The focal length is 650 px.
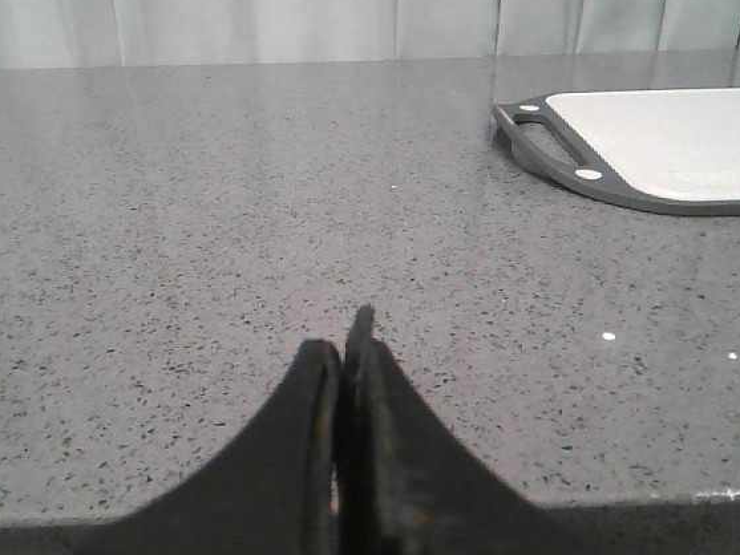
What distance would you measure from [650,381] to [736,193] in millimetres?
186

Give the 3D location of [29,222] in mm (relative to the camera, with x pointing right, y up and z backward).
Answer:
(-191, 31, -362)

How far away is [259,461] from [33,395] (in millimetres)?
192

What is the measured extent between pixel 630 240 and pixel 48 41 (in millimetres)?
664

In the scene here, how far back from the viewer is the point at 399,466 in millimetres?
78

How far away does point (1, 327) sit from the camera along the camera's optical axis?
0.271 m

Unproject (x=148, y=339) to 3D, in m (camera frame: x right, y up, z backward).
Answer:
(-0.090, -0.025, -0.263)

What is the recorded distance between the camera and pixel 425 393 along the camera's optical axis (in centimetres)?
23.3

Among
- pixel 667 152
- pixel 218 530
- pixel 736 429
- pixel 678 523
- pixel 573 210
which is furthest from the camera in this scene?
pixel 667 152

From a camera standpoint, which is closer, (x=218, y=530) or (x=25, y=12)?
(x=218, y=530)

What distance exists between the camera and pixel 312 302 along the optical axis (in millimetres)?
286

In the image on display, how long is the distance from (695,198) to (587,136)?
0.386 feet

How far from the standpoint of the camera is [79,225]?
14.09 inches

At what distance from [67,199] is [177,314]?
0.163 meters

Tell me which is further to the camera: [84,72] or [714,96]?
[84,72]

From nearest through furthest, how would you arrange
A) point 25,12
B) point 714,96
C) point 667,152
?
point 667,152
point 714,96
point 25,12

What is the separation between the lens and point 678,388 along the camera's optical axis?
235 millimetres

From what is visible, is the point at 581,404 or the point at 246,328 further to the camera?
the point at 246,328

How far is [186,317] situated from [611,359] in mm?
171

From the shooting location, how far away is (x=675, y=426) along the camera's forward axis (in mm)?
219

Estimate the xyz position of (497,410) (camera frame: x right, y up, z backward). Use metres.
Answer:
(0.043, -0.045, -0.226)

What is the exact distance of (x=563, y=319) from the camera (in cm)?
27.3

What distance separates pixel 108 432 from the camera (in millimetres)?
218
